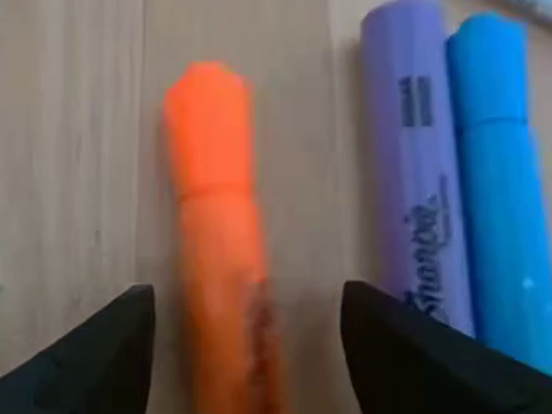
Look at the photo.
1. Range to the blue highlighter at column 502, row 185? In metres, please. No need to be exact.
0.12 metres
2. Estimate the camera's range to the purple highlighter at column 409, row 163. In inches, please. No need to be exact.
4 inches
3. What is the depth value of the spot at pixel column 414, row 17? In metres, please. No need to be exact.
0.12 metres
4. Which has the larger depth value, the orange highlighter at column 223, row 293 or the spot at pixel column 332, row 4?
the spot at pixel column 332, row 4
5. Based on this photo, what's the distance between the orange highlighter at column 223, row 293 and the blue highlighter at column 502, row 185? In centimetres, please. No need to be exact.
6 centimetres
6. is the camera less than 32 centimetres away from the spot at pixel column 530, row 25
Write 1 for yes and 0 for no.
1
